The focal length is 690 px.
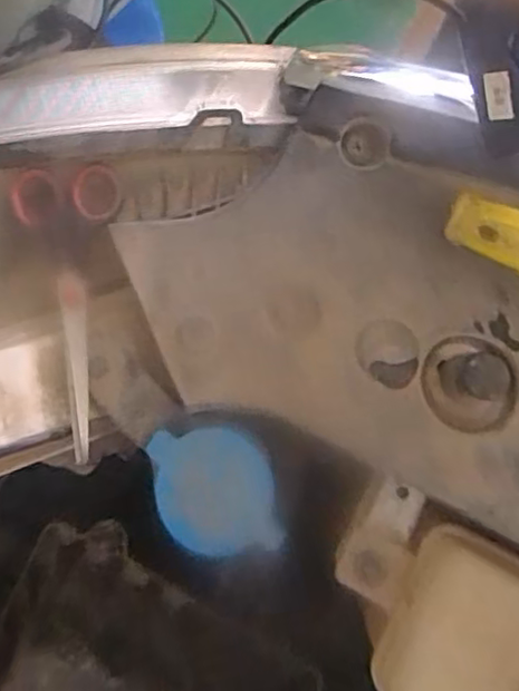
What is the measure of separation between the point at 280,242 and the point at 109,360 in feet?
0.356

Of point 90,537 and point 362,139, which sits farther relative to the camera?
point 90,537

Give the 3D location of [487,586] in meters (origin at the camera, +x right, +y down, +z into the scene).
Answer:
(0.108, 0.109, 0.395)

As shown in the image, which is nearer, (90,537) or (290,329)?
(290,329)

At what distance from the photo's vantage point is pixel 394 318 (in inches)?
14.55

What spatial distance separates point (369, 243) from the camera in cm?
36.8

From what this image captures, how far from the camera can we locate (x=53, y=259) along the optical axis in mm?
368

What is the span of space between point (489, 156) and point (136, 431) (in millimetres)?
233

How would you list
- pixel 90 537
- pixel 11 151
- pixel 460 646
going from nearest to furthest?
pixel 11 151
pixel 460 646
pixel 90 537

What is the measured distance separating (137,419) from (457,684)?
0.195 metres

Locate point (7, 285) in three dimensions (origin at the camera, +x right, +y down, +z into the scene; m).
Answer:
(-0.138, -0.034, 0.370)

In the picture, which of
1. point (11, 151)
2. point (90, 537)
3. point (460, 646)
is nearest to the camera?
point (11, 151)

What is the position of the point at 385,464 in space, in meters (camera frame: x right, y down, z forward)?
(0.060, 0.052, 0.376)

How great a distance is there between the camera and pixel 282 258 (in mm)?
368

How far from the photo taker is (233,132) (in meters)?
0.372

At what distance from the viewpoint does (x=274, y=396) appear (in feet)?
1.205

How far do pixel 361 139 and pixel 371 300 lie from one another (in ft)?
0.289

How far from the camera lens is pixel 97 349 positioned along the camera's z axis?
0.367 metres

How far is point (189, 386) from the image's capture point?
0.363 m

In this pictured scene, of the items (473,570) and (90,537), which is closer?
(473,570)

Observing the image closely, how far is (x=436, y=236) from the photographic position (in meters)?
0.371

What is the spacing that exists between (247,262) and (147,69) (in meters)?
0.134
